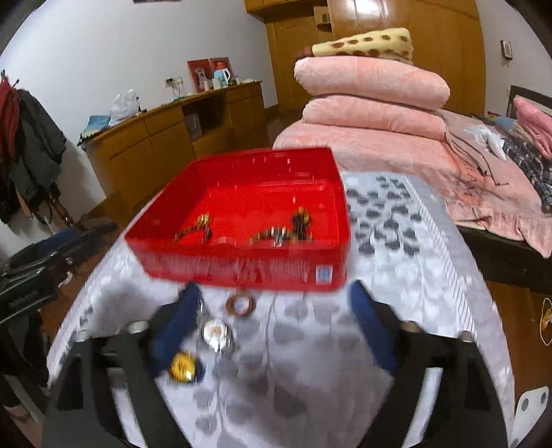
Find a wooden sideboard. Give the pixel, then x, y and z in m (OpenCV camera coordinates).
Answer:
(161, 147), at (-0.891, -0.599, 1.463)

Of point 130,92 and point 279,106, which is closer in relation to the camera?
point 130,92

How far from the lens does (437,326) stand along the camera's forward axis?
145 millimetres

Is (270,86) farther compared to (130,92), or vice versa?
(270,86)

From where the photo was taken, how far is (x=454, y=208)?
1.823 ft

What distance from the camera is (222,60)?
2226 mm

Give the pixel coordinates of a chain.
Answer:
[285,232]

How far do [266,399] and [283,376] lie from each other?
0.95 inches

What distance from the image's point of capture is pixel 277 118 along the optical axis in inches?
121.51

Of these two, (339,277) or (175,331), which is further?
(339,277)

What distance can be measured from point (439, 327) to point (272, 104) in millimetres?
4049

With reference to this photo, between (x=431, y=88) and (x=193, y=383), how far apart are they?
0.994 meters

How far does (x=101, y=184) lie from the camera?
137.6cm

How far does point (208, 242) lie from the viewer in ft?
0.941

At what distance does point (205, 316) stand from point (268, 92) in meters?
3.933

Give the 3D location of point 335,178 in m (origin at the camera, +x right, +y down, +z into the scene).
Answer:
(0.083, -0.063, 0.291)

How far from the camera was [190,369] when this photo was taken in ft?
0.482

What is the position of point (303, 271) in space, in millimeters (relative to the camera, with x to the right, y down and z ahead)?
(24, 41, 184)

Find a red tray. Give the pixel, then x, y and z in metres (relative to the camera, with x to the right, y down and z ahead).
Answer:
[239,268], at (-0.033, 0.040, 0.194)

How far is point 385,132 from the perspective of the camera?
0.730 metres

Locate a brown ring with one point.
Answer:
(240, 305)

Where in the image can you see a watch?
(216, 332)
